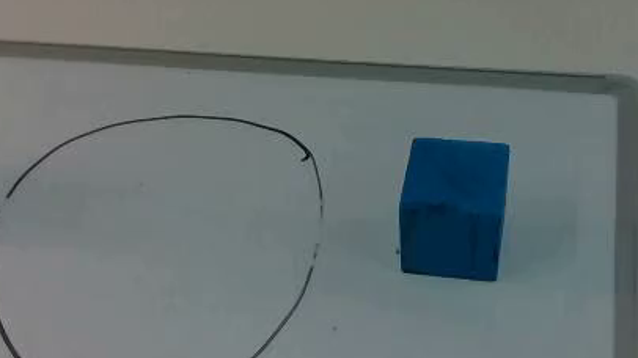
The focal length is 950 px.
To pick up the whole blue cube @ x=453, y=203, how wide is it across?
4.7cm
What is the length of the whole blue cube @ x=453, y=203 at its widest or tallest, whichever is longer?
6.7cm
